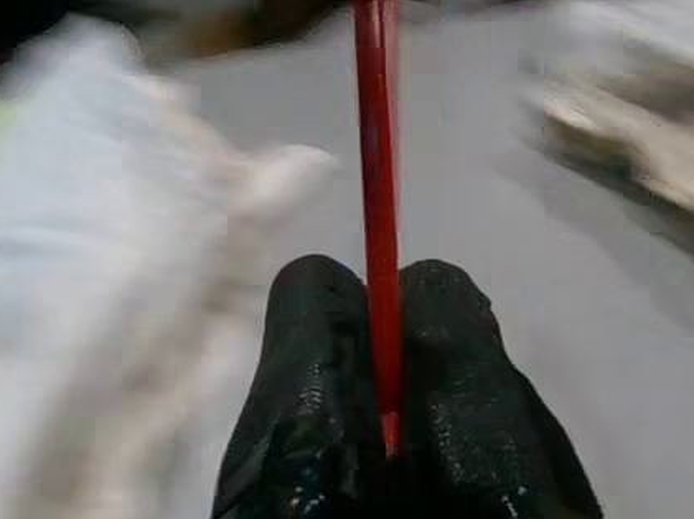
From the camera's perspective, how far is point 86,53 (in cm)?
33.2

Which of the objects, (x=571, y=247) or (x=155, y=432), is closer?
(x=155, y=432)

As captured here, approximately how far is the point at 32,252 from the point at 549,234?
22.9cm

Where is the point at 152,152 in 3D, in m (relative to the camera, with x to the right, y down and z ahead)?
(-0.086, -0.048, 0.292)

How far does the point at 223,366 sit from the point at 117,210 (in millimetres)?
77

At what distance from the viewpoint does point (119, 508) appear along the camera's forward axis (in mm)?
219

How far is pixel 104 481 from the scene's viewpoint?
0.725 feet

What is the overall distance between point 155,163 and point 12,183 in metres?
0.059

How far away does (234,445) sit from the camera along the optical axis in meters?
0.064

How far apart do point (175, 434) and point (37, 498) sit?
0.049m

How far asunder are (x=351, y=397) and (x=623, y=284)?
24.0cm

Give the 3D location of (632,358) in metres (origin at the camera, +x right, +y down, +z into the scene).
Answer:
(0.102, 0.035, 0.236)

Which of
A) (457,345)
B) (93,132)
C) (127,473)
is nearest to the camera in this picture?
(457,345)

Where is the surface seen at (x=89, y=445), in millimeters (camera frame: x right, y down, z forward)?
(-89, 64, 227)

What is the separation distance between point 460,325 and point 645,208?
0.936 ft

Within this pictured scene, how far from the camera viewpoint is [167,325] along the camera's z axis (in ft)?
0.819

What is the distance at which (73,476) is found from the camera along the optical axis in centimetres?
21.9

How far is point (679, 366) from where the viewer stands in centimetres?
23.0

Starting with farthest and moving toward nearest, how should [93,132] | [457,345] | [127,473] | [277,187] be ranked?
1. [277,187]
2. [93,132]
3. [127,473]
4. [457,345]

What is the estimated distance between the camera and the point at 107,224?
25.9 cm

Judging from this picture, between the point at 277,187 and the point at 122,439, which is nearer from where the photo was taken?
the point at 122,439

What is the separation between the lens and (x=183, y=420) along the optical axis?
24.3cm
